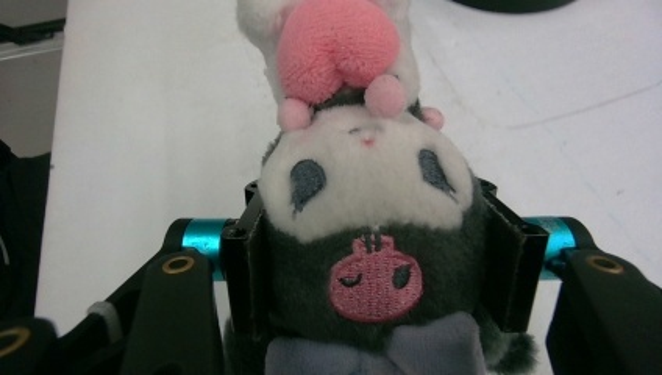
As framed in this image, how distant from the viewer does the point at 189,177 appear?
205mm

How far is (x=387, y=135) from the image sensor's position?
0.06 m

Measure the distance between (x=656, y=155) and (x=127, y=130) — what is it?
324 mm

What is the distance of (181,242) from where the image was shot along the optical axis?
0.07 meters

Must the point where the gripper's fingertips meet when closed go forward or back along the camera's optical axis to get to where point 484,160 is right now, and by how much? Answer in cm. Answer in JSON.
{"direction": "forward", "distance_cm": 8.6}

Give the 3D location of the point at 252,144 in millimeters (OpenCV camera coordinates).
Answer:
(-49, -27, 213)

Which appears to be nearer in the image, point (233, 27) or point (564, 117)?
point (564, 117)

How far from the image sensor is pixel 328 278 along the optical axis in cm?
5.8

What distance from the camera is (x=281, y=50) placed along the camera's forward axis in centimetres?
6.7

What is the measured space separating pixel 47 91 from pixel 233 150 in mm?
1406

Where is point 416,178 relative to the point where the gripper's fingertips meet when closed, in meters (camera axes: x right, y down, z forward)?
(0.006, -0.008, -0.053)

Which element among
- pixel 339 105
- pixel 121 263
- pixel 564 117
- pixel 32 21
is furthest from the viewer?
pixel 32 21

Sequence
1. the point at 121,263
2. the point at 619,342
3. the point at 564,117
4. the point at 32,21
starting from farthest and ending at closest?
1. the point at 32,21
2. the point at 564,117
3. the point at 121,263
4. the point at 619,342

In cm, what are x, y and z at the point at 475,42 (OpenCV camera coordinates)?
(10.4, -10.4, 24.3)

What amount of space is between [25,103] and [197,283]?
5.110 ft

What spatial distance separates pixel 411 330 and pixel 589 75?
0.25 metres

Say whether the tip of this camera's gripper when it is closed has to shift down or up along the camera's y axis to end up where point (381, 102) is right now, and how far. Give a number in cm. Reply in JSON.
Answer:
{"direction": "up", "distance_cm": 2.2}

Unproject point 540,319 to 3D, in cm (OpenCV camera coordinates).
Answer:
(9.7, 6.1, 15.5)

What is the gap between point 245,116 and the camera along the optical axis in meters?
0.22

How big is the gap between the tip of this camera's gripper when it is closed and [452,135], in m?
0.12

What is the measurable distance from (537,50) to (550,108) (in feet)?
0.17

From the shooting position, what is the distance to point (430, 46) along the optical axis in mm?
244

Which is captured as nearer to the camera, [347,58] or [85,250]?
[347,58]

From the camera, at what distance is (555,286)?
0.537ft

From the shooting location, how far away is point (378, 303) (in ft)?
0.19

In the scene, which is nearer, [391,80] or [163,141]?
[391,80]
